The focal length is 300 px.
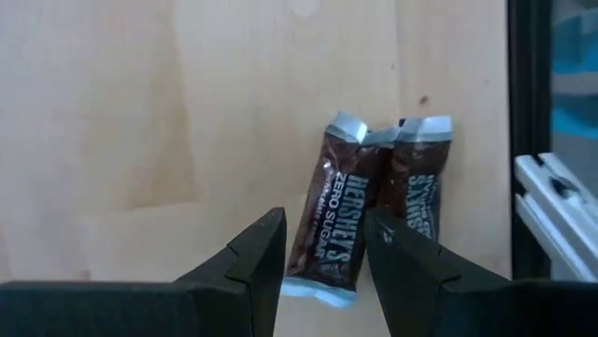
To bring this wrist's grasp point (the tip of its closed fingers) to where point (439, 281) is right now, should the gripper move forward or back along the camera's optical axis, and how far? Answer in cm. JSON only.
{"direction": "back", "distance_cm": 4.9}

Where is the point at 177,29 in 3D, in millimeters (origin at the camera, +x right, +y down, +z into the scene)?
(-46, -53, 113)

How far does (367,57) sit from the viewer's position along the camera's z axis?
0.125 m

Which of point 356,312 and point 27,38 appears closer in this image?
point 27,38

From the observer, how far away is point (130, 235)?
11.8 cm

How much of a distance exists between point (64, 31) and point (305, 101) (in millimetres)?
90

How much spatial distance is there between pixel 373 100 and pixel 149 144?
0.092m

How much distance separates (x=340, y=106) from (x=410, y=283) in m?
0.077

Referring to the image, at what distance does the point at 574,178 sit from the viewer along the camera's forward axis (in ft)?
0.441

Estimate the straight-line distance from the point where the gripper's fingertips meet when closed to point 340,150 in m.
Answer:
0.028

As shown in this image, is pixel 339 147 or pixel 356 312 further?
pixel 356 312

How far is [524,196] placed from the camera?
0.140 meters

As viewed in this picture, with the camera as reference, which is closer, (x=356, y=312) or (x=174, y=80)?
(x=174, y=80)

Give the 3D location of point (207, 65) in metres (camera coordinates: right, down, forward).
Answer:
(-0.036, -0.040, 0.116)

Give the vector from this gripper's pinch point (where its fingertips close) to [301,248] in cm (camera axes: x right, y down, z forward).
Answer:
(-1.0, 1.1, 0.7)

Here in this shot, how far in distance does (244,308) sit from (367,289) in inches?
3.84

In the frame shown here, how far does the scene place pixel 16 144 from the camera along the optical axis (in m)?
0.109

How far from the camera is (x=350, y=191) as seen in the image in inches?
4.50

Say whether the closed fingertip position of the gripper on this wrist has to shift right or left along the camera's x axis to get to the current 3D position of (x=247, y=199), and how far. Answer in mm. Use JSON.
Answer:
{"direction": "left", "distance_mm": 32}

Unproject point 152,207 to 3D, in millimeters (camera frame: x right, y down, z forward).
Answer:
(-58, 14, 119)

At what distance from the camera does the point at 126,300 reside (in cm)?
3.5

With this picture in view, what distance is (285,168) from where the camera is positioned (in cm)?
12.5

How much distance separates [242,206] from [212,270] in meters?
0.062

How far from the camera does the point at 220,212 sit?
0.123 metres

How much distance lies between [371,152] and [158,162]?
0.270ft
